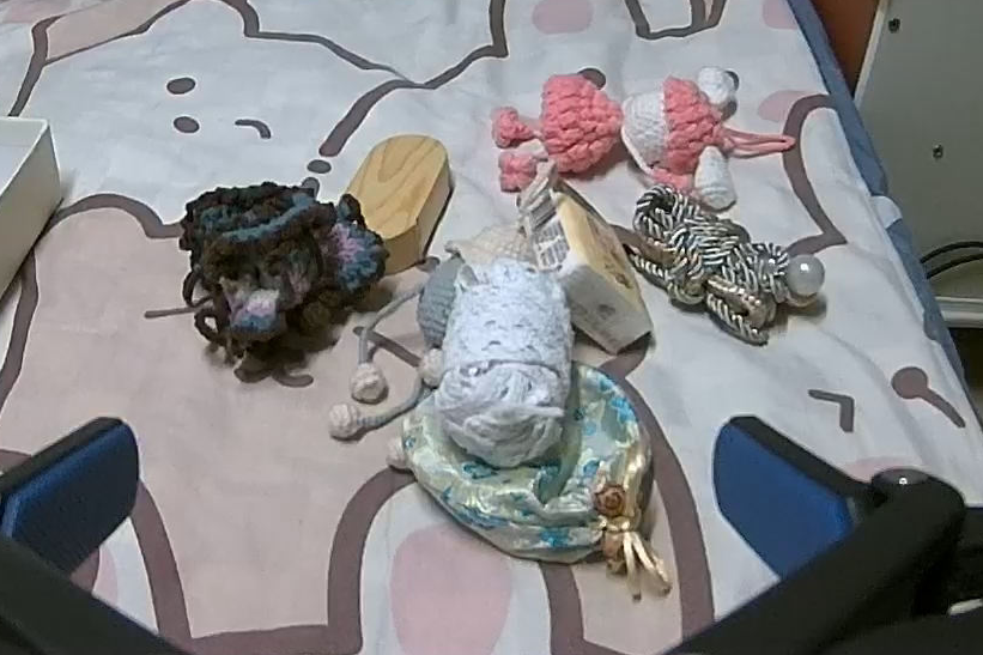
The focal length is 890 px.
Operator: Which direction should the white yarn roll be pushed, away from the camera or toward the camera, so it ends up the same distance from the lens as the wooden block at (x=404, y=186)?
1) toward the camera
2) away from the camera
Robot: 2
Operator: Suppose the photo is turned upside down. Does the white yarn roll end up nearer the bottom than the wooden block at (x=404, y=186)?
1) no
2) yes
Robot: 1
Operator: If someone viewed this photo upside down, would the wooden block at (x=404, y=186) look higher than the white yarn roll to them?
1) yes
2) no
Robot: 2
